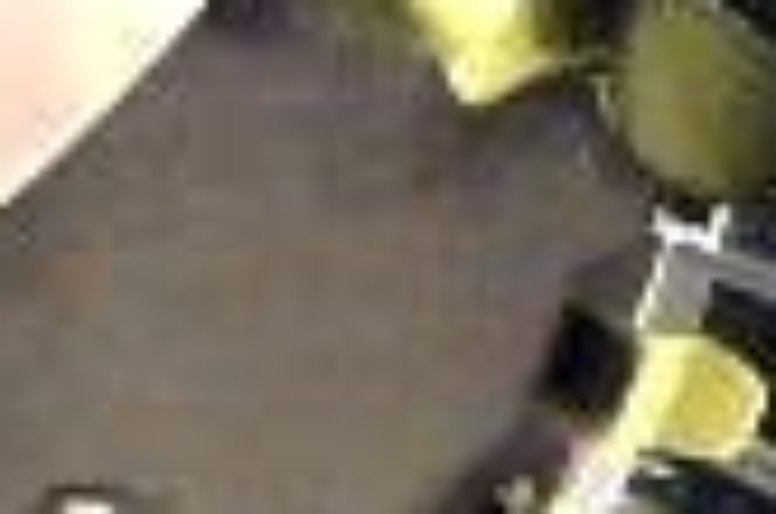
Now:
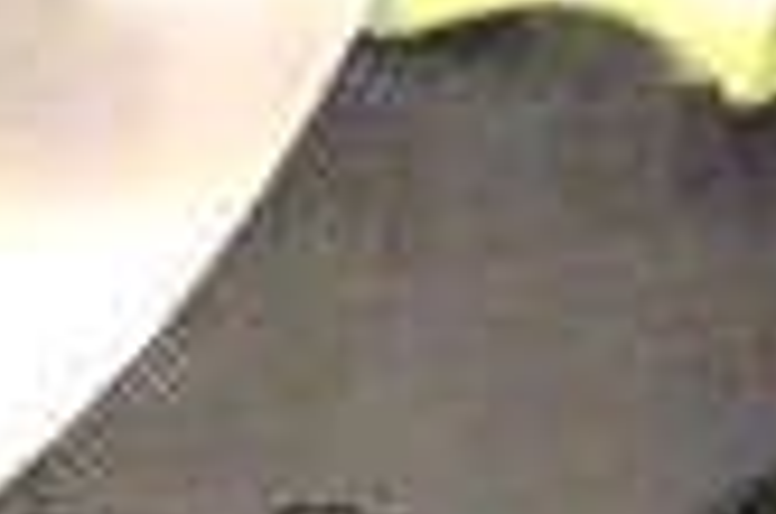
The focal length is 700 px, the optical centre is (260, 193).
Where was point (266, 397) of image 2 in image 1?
[30, 373]
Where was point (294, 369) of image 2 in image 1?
[58, 343]
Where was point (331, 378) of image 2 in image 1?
[94, 353]
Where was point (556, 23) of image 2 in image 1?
[310, 33]
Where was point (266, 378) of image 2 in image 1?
[30, 353]
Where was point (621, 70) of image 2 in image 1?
[355, 80]
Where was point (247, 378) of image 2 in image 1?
[11, 353]
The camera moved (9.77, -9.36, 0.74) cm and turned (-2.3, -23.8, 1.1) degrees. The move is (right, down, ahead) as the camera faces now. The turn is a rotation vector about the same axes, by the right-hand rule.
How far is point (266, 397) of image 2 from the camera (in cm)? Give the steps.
Match in image 1: (30, 373)
Lens distortion: too large to triangulate
Depth by eye ≈ 117.9 cm
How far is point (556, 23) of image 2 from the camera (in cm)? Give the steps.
Match in image 1: (310, 33)
Lens distortion: too large to triangulate
Depth by eye ≈ 113.0 cm
